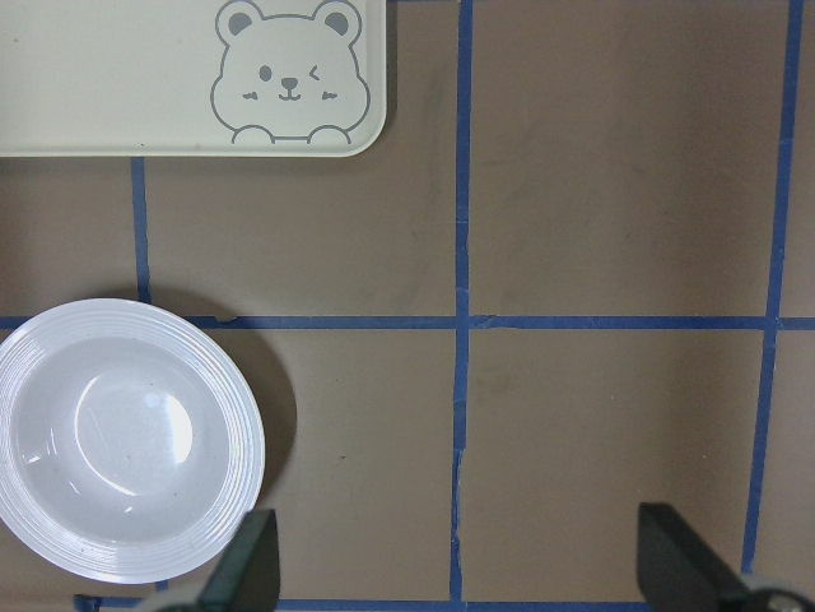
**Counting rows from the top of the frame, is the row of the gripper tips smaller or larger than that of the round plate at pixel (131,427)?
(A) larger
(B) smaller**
A

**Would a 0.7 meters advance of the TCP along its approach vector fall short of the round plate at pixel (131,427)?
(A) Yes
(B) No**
B

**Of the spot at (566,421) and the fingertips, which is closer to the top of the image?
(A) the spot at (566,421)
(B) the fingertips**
A

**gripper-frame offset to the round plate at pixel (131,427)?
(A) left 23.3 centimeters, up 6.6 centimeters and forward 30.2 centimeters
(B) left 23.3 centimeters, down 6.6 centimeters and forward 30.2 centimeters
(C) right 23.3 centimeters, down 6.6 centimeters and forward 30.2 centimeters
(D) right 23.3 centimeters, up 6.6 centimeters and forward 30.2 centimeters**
B

